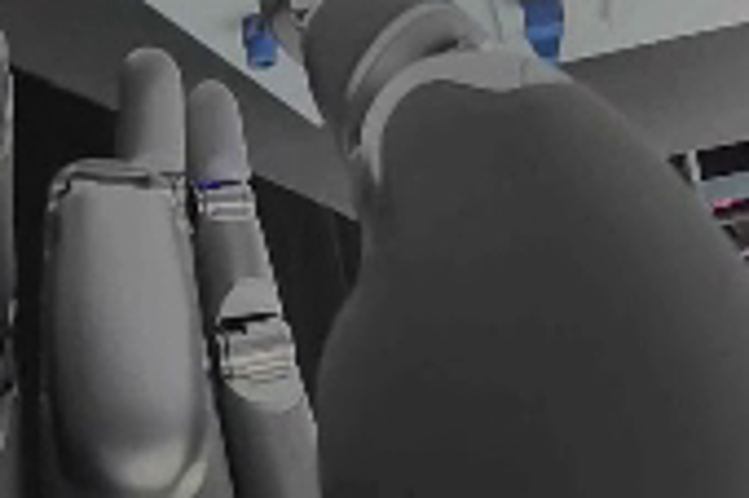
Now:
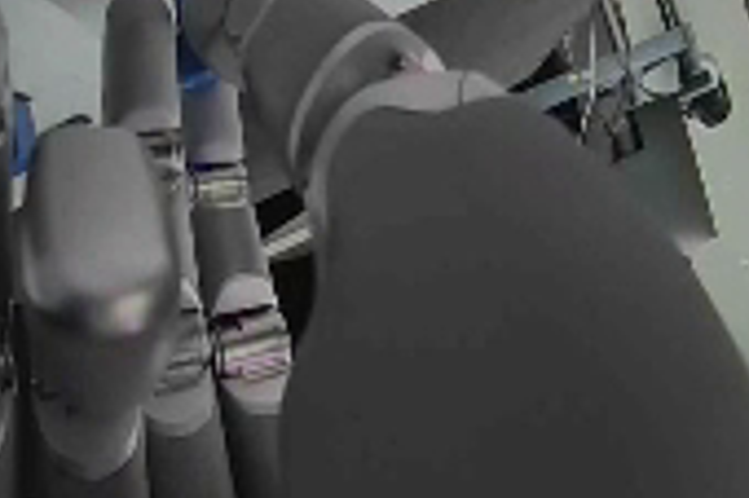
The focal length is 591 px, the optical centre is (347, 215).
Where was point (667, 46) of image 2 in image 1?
out of view
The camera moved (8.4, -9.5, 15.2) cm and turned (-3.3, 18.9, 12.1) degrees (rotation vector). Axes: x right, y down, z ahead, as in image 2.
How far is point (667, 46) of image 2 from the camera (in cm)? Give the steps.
Match in image 1: out of view, so can't triangulate
Depth by eye: about 130.6 cm
